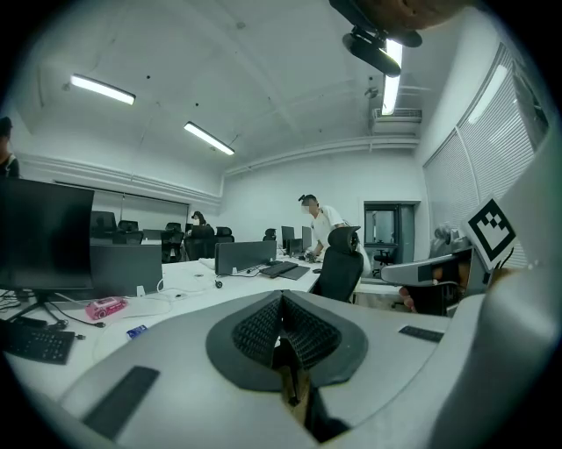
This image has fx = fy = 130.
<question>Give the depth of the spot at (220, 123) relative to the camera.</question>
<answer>2297 millimeters</answer>
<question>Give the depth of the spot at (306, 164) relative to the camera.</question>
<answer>2909 millimeters</answer>
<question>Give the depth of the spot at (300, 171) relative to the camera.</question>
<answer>2957 millimeters</answer>
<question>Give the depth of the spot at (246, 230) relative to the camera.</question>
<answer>3519 millimeters</answer>
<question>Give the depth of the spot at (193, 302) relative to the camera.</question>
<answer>517 millimeters</answer>
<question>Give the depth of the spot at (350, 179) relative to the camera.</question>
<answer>2457 millimeters</answer>
